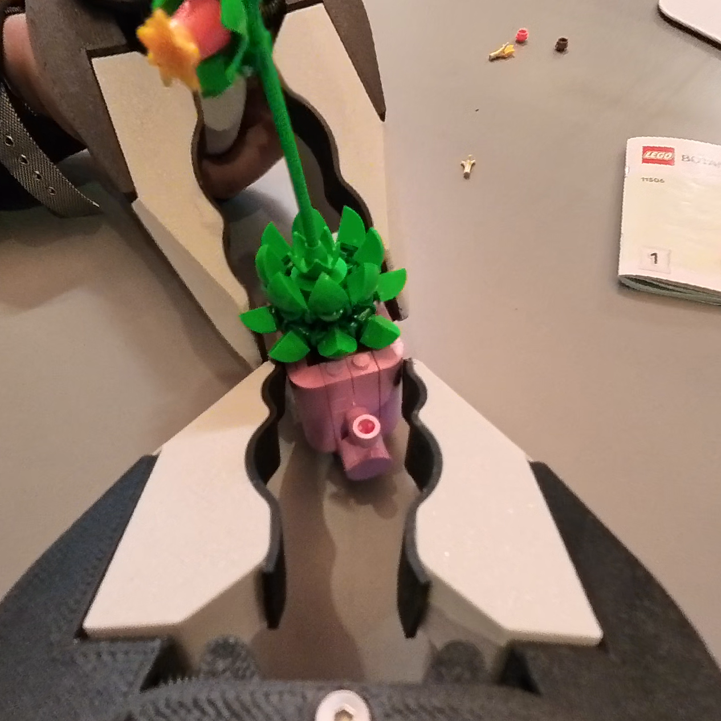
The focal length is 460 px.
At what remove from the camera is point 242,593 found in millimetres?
64

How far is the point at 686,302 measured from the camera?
21.0cm

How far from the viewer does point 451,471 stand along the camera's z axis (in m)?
0.09

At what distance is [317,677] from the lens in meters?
0.13

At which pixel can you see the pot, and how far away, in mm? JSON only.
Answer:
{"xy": [343, 400], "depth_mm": 133}

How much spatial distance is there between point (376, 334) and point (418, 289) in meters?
0.10

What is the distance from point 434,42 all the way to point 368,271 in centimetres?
29.5

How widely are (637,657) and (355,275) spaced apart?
92 millimetres

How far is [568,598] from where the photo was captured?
0.07 m

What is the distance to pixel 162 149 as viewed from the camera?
14.0cm

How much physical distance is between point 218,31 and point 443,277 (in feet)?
0.50

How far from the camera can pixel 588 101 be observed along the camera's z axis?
29.3 centimetres

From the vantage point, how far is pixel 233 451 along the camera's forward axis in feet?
0.30

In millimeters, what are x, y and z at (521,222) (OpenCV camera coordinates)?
(80, -67, 240)

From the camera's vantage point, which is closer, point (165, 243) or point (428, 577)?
point (428, 577)

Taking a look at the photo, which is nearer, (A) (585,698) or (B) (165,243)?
(A) (585,698)

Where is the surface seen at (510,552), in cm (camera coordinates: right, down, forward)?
(2.4, 3.1, 7.1)
